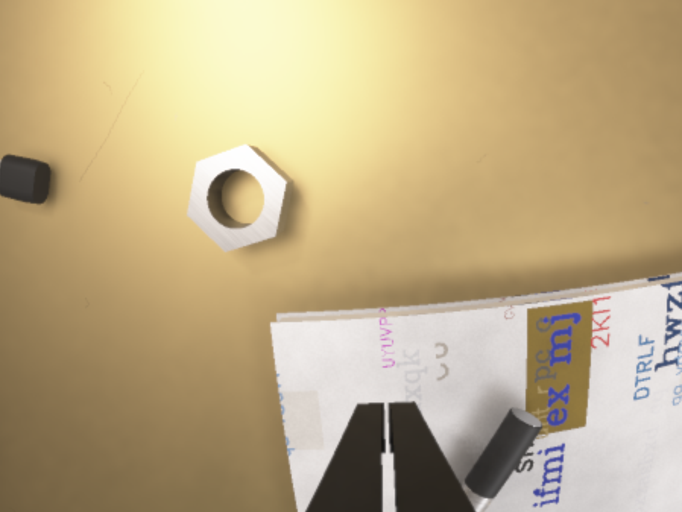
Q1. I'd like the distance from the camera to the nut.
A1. 16.7 cm

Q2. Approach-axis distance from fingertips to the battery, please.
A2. 3.7 cm

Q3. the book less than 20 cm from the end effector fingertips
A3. Yes

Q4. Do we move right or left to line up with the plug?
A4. Left

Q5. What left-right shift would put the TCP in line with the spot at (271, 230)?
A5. 3.8 cm left

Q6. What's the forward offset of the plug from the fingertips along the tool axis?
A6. 5.0 cm

